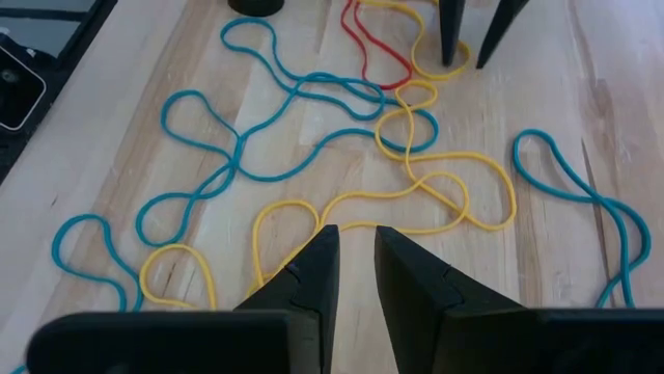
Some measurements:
Question: distance from camera to the point at (519, 18), in cm? Number only.
Answer: 25.5

Question: distance from camera to the point at (175, 141), in cm? Number only.
Answer: 22.4

Question: distance from camera to the point at (390, 25), in cm? Number only.
Answer: 25.9

